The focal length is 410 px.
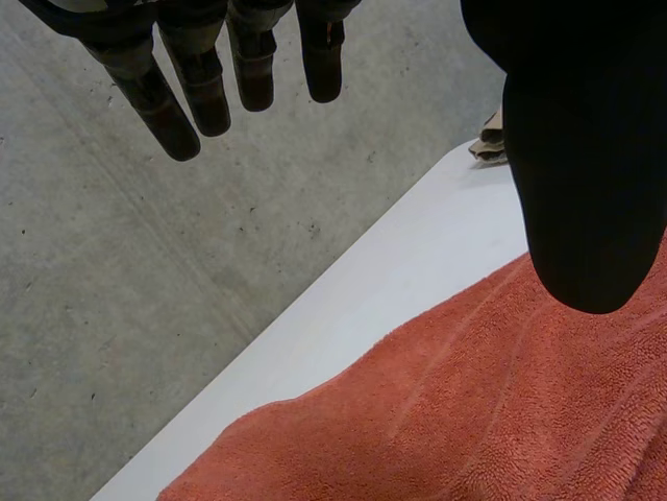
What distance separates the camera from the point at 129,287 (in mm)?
568

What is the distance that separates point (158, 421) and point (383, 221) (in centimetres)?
49.9

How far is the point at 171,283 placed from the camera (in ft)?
1.97

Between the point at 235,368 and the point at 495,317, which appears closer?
the point at 495,317

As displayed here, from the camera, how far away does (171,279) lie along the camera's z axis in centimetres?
59.9

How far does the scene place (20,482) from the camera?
48.7cm

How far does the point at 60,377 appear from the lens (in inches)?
20.27

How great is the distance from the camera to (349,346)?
1.524 ft

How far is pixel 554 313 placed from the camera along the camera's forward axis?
0.976 ft

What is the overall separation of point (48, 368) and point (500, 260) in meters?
0.56

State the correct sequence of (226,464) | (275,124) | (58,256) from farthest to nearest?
(275,124), (58,256), (226,464)

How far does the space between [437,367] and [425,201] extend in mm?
459

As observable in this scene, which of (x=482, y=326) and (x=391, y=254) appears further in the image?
(x=391, y=254)

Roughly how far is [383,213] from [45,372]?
0.61m

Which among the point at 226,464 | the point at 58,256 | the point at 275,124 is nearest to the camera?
the point at 226,464

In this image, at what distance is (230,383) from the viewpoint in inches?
22.55

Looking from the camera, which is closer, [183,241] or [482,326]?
[482,326]

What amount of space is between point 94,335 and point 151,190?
21.4cm

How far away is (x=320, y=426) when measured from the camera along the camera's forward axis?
0.33 meters

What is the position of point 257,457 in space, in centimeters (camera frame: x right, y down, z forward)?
(-5.8, 15.4, 30.7)

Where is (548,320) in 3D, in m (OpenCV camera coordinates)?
(0.155, 0.049, 0.295)

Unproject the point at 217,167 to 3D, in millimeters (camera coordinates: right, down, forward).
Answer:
(-186, -138, 650)

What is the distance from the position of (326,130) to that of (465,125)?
1.374 ft
